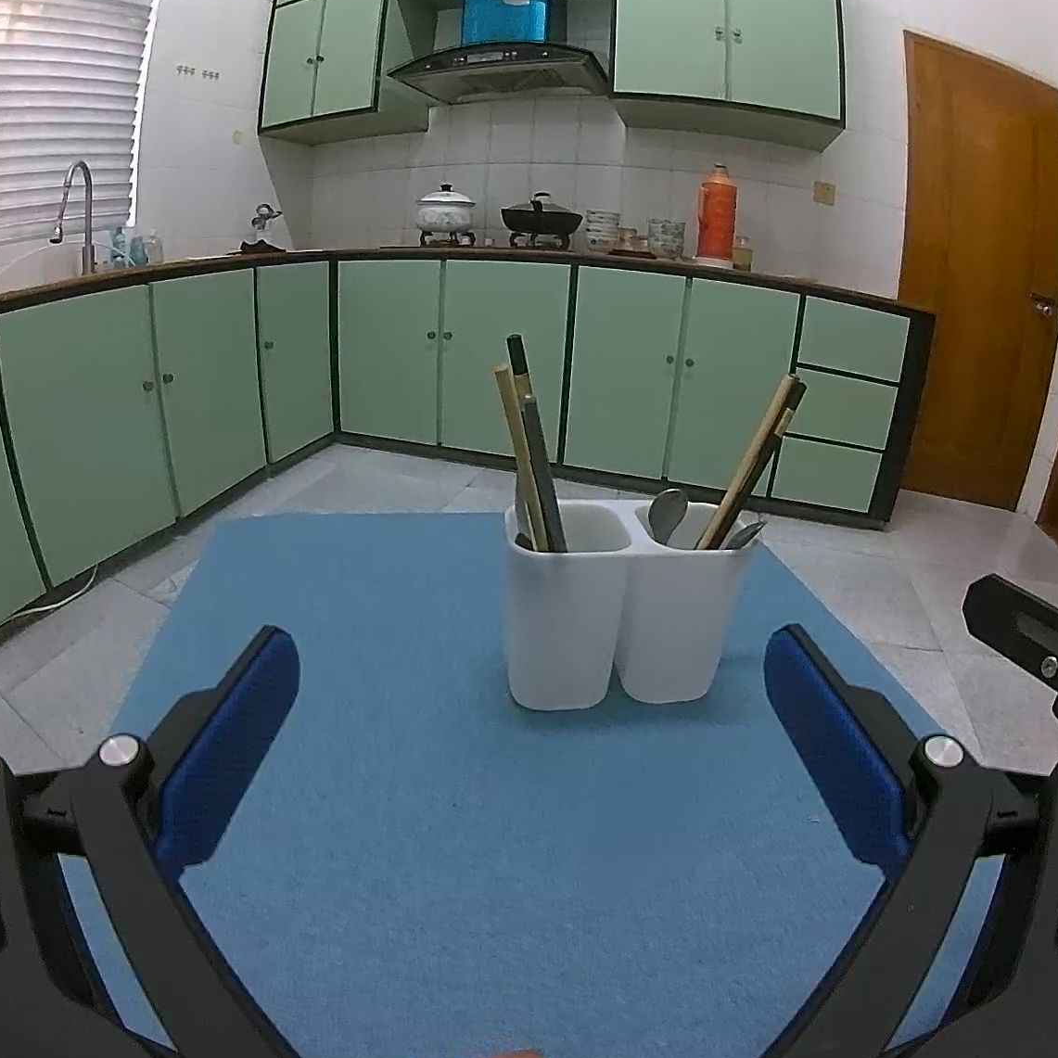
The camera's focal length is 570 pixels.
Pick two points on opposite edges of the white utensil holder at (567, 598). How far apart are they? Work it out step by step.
Actual span ≈ 13.8 cm
Edge pixels: (567, 710), (569, 502)
Span in pixels = √((569 − 567)² + (710 − 502)²) = 208 px
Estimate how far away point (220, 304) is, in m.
1.494
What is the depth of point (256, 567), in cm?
48.3
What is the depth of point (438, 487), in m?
1.935
